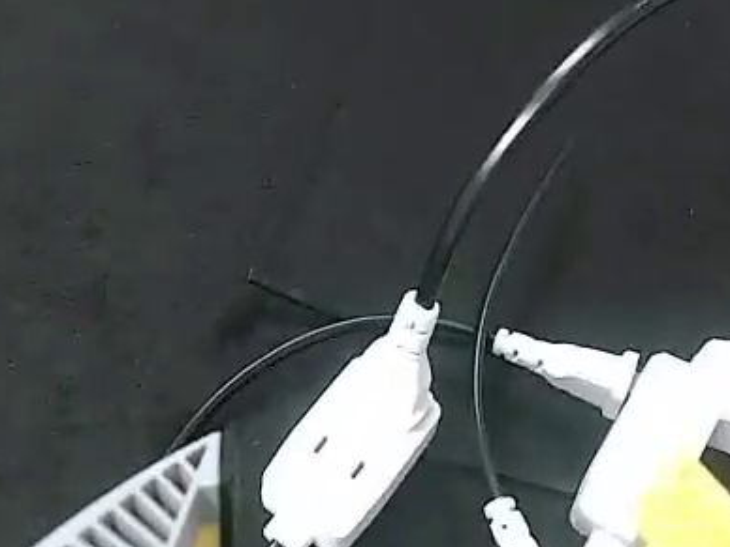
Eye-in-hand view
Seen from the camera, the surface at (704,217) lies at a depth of 0.313 metres.
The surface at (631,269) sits 0.297 metres from the camera.
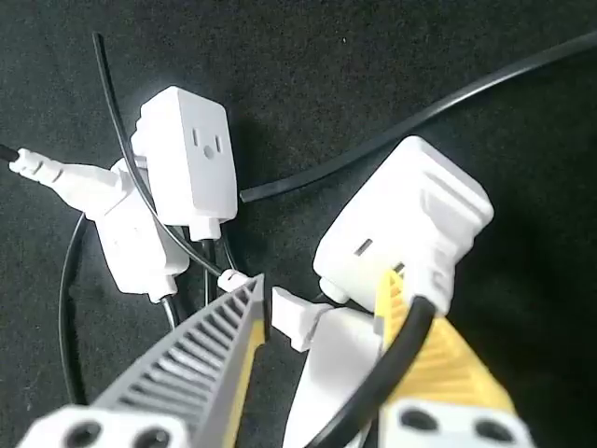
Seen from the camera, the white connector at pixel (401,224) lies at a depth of 0.124 metres.
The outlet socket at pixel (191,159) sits 0.148 metres from the camera.
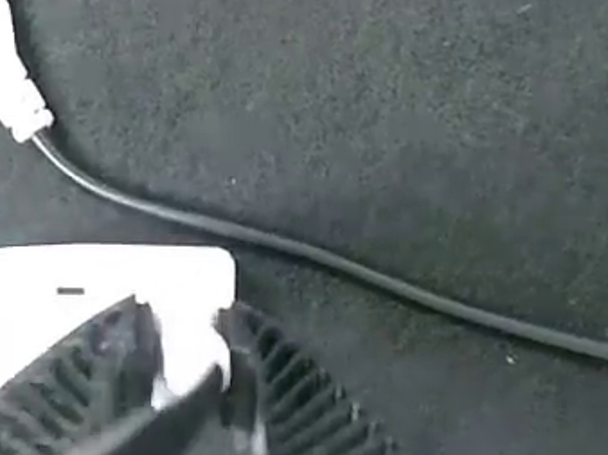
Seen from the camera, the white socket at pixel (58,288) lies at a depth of 0.157 metres.
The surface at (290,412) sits 0.107 metres from the camera.
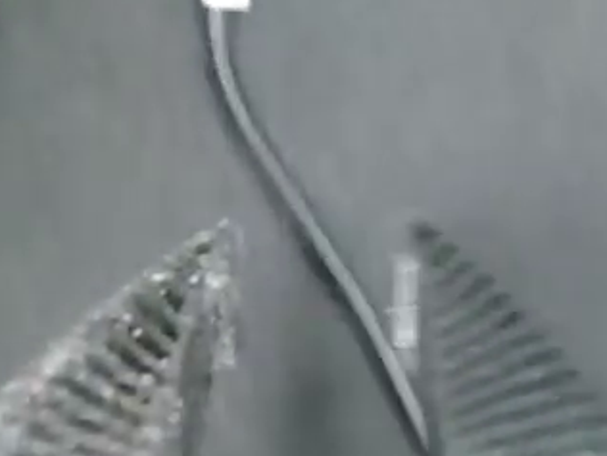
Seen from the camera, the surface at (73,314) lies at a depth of 0.159 metres.
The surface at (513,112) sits 0.179 metres from the camera.
